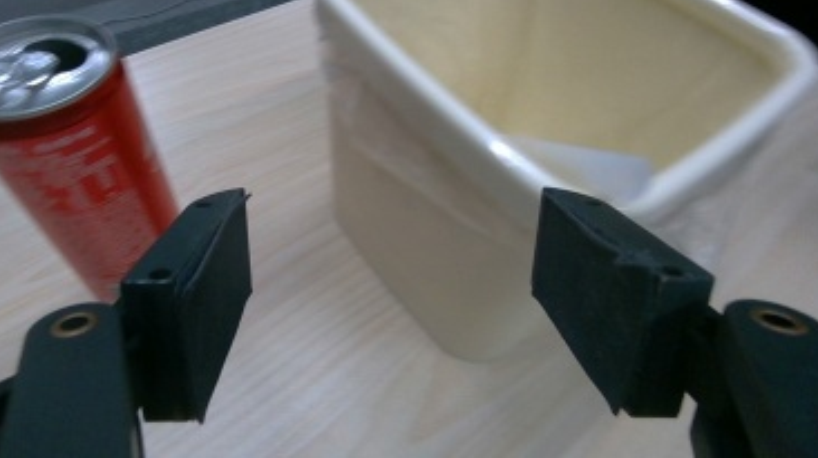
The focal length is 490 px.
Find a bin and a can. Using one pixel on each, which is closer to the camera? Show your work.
Bin: pixel (465, 258), depth ≈ 19.3 cm
Can: pixel (61, 150), depth ≈ 16.0 cm
Comparison: 16.0 < 19.3
Closer to the camera: can
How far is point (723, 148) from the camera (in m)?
0.15
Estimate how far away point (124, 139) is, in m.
0.18
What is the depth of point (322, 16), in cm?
19.2
